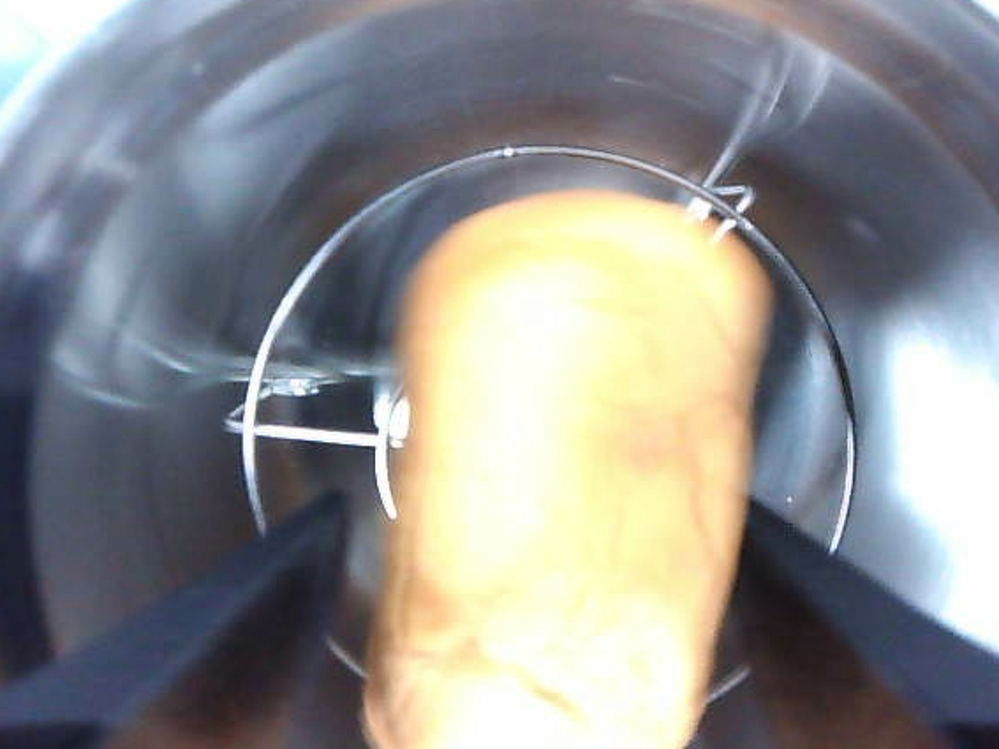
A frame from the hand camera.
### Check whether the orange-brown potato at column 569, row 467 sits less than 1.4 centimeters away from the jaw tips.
no

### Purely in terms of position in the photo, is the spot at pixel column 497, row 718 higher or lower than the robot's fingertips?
The spot at pixel column 497, row 718 is lower in the photo.

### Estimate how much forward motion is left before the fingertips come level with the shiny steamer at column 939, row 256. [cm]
Approximately 2.0 centimeters.

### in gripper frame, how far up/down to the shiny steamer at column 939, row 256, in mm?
The gripper should go 35 millimeters up.

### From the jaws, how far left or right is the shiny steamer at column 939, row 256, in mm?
Something like 65 millimeters to the right.

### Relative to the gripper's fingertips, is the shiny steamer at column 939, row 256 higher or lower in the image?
The shiny steamer at column 939, row 256 is higher in the image.

